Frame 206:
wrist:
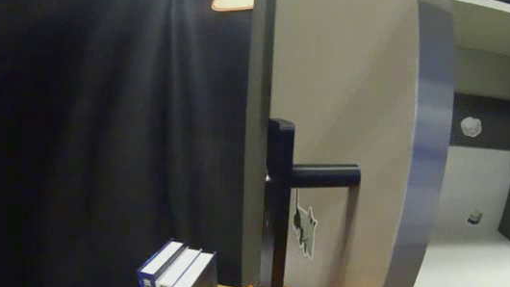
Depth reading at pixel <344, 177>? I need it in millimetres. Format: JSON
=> {"value_mm": 88}
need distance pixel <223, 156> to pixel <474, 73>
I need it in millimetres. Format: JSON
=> {"value_mm": 247}
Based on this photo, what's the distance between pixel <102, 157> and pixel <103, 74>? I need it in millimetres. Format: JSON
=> {"value_mm": 97}
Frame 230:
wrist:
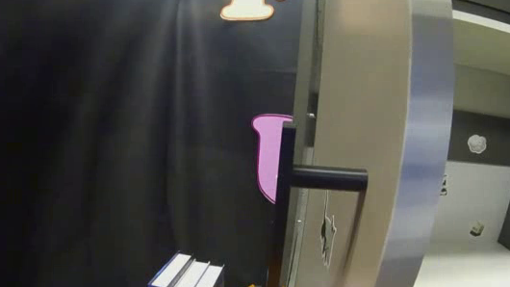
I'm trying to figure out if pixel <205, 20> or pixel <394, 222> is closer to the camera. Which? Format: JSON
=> {"value": "pixel <394, 222>"}
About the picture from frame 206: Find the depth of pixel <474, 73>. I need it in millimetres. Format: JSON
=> {"value_mm": 154}
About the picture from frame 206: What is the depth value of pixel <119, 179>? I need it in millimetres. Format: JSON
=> {"value_mm": 291}
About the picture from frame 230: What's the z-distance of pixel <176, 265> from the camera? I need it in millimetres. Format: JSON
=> {"value_mm": 180}
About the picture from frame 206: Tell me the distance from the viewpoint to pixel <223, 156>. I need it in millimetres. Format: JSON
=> {"value_mm": 320}
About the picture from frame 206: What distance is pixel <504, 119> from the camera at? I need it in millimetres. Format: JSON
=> {"value_mm": 152}
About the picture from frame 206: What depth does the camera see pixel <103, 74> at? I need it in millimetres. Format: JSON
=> {"value_mm": 285}
